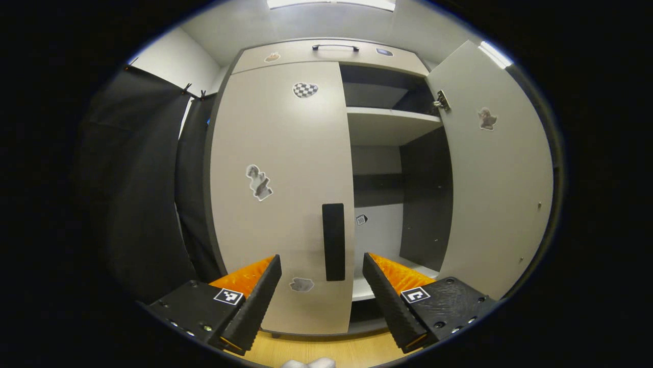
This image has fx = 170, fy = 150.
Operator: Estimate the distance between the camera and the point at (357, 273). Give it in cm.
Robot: about 44.8 centimeters
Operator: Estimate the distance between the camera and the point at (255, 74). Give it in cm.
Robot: about 25.2 centimeters
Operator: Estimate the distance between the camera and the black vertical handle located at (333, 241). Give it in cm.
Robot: about 22.5 centimeters
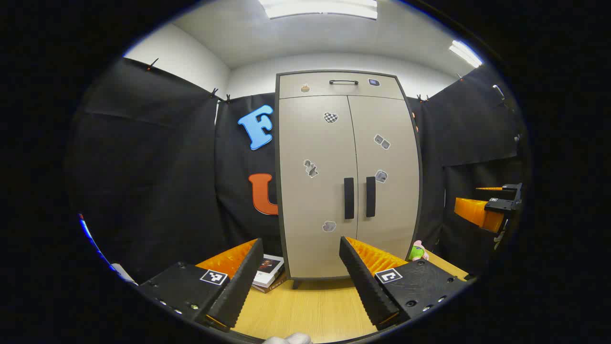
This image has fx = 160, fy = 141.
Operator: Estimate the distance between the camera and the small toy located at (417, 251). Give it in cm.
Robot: about 52.5 centimeters
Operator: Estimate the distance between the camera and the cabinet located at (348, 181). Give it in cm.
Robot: about 44.8 centimeters
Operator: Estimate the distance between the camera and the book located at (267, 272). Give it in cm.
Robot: about 58.8 centimeters
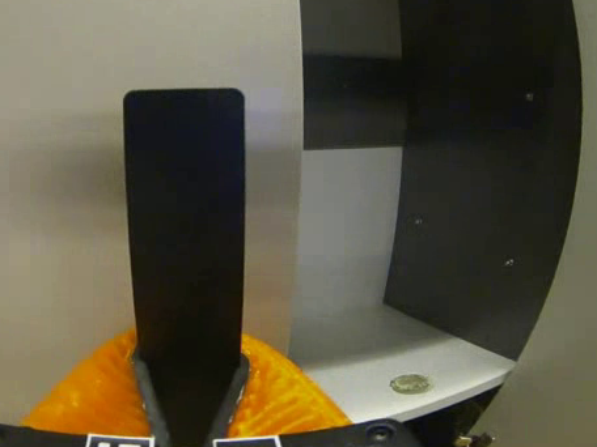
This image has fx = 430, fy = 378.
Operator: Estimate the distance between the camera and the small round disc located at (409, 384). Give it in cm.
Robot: about 34.7 centimeters
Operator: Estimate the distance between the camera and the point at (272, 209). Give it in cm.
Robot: about 17.1 centimeters
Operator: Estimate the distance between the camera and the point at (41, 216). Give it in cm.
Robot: about 14.2 centimeters
